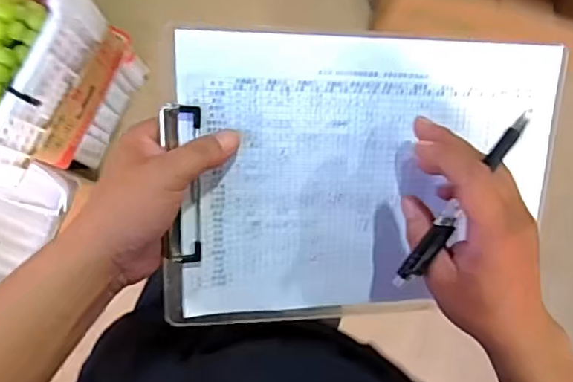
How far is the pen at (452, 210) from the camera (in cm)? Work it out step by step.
Edge pixels: (531, 112), (402, 282)
Real size across the line of sight ≈ 14.5 cm
Size in the image = sqrt((531 - 402)^2 + (282 - 112)^2) = 213 px
Focal length ≈ 560 px
Distance from the camera = focal length * real size / size in the image = 560 * 14.5 / 213 = 38.1 cm
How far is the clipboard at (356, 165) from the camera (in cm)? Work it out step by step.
Edge pixels: (174, 101), (559, 101)
Real size across the line of sight ≈ 29.8 cm
Size in the image = 559 - 174 = 385 px
Distance from the camera = focal length * real size / size in the image = 560 * 29.8 / 385 = 43.3 cm
